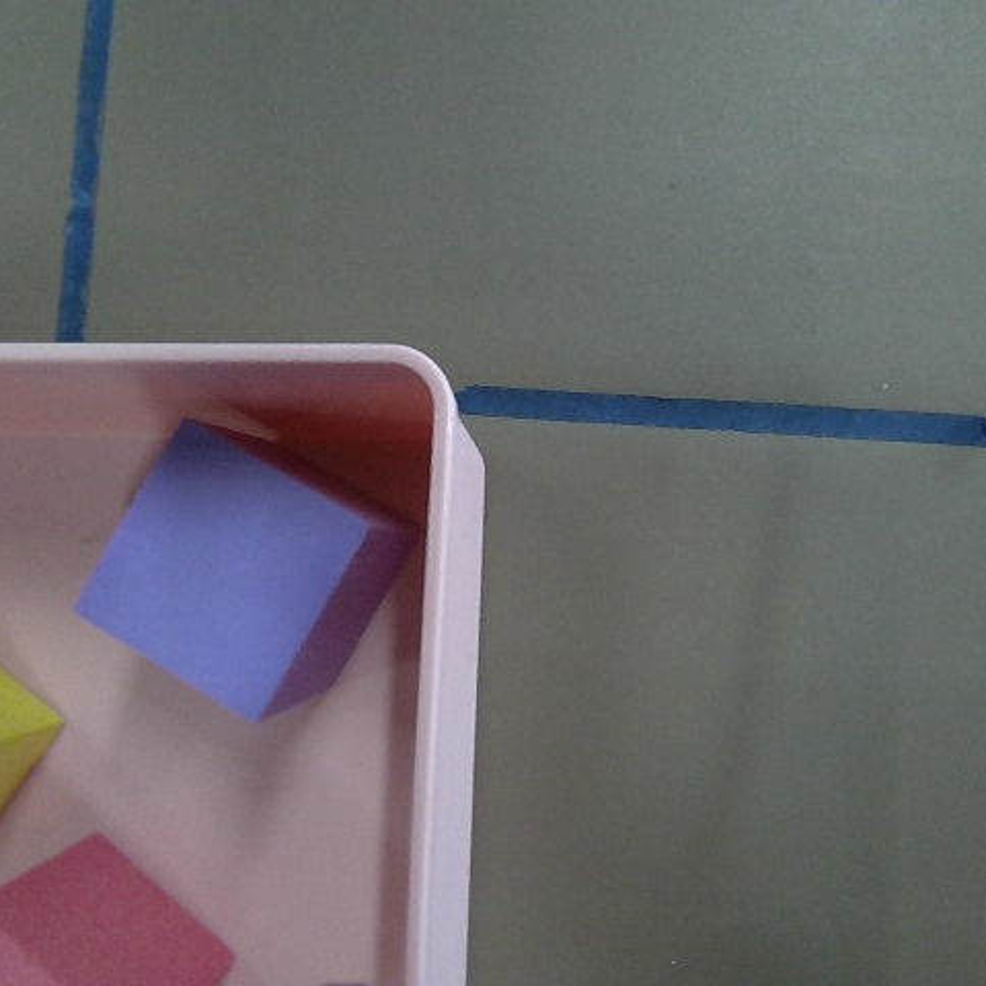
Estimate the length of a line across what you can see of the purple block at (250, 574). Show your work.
Real size ≈ 7.6 cm
Opposite edges: (132, 506), (357, 637)
Size in the image = √((357 − 132)² + (637 − 506)²) = 260 px
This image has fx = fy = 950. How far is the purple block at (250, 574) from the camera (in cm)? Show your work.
Distance from the camera = focal length × real size / size in the image = 950 × 7.6 / 260 = 27.8 cm
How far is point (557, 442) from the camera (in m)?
0.313
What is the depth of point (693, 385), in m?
0.311
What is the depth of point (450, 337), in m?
0.318
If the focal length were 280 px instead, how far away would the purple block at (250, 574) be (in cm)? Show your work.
Distance from the camera = focal length × real size / size in the image = 280 × 7.6 / 260 = 8.2 cm
